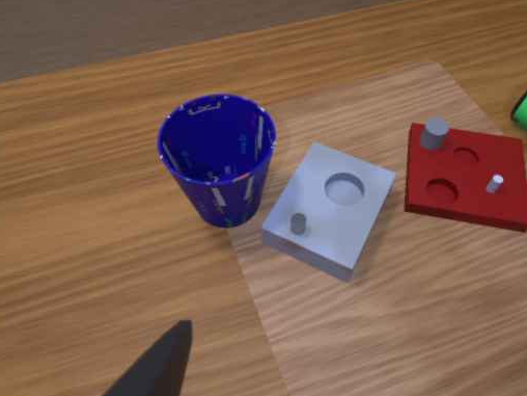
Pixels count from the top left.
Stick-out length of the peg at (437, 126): 23 millimetres
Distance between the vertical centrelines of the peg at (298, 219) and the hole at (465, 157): 189 millimetres
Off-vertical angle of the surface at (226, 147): 10 degrees
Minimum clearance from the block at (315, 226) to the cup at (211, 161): 15 millimetres
